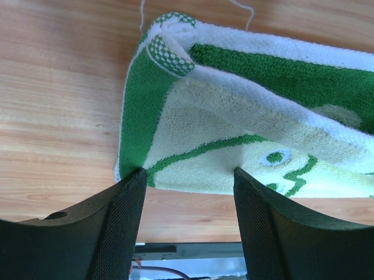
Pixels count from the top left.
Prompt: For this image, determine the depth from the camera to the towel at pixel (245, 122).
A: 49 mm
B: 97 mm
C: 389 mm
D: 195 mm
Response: B

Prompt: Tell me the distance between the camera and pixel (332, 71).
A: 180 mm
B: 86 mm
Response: B

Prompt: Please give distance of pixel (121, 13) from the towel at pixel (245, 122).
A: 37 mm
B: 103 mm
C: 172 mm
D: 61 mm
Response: D

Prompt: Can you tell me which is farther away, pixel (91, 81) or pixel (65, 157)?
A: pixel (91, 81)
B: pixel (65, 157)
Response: B

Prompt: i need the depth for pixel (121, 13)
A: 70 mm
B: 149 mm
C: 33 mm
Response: A

